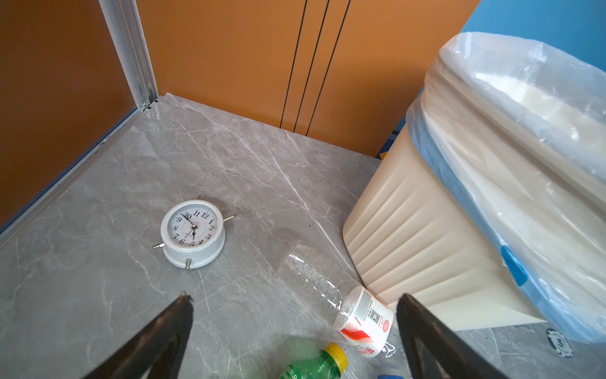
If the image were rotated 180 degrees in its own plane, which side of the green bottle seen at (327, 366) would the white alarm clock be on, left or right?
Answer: right
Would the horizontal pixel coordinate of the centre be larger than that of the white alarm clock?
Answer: yes
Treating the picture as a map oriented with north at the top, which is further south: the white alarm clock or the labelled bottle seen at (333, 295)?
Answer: the labelled bottle
